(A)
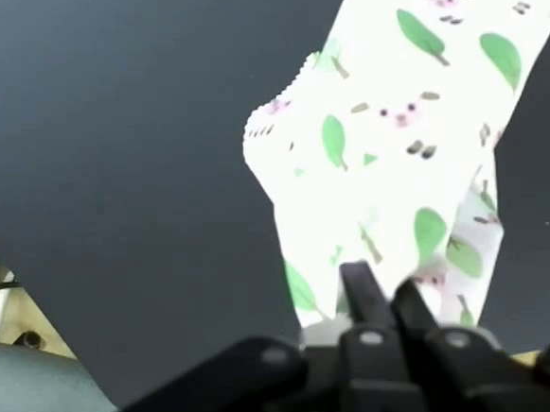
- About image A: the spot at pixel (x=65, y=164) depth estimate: 67 centimetres
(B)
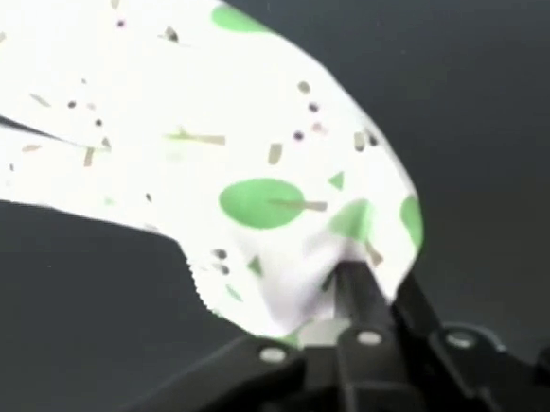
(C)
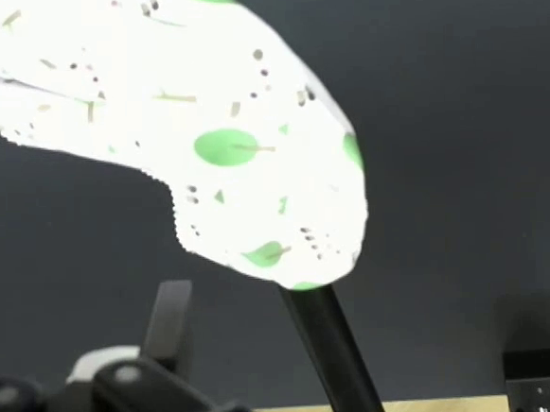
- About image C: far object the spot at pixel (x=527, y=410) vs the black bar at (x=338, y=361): The spot at pixel (x=527, y=410)
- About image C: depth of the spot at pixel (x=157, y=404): 11 centimetres
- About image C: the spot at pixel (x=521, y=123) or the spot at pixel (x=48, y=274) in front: The spot at pixel (x=521, y=123)
